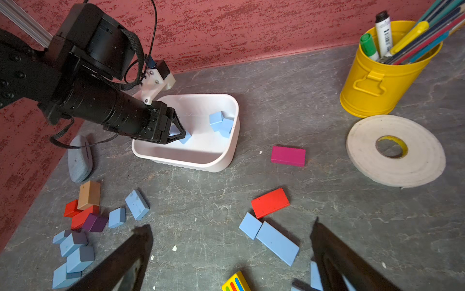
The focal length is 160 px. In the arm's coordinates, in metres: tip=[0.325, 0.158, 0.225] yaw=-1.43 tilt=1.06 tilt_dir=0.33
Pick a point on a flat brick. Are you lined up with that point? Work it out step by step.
Flat brick: pixel (276, 243)
Where the gripper would land if lowered straight down: (269, 247)
Offset right in the picture: about 0.011 m
Offset up in the picture: about 0.006 m
Picture right, in the arm's axes = (cos(yaw), sin(yaw)) = (cos(-1.43), sin(-1.43)) = (0.140, -0.990)
Picture up, in the arm's axes = (-sin(yaw), cos(yaw)) = (0.990, 0.140)
Move = offset right * picture right + offset up * picture up = 0.011 * (0.140, -0.990) + 0.006 * (0.990, 0.140) = (0.007, -0.010) m
Goal = tip + move = (0.325, 0.158) + (0.007, -0.010) = (0.332, 0.148) m
Distance to move = sqrt(0.007^2 + (-0.010)^2) = 0.012 m
Lined up (within 0.02 m)? 0.012 < 0.02, so yes
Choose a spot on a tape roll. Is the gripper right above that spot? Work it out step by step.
Tape roll: pixel (395, 150)
Where the gripper would land if lowered straight down: (269, 247)
Offset right in the picture: about 0.223 m
Offset up in the picture: about 0.130 m
Picture right, in the arm's axes = (cos(yaw), sin(yaw)) = (cos(-1.43), sin(-1.43)) = (0.140, -0.990)
Picture up, in the arm's axes = (-sin(yaw), cos(yaw)) = (0.990, 0.140)
Move = offset right * picture right + offset up * picture up = 0.223 * (0.140, -0.990) + 0.130 * (0.990, 0.140) = (0.160, -0.203) m
Goal = tip + move = (0.325, 0.158) + (0.160, -0.203) = (0.485, -0.045) m
Distance to move = sqrt(0.160^2 + (-0.203)^2) = 0.258 m
Lined up (within 0.02 m)? 0.258 >= 0.02, so no
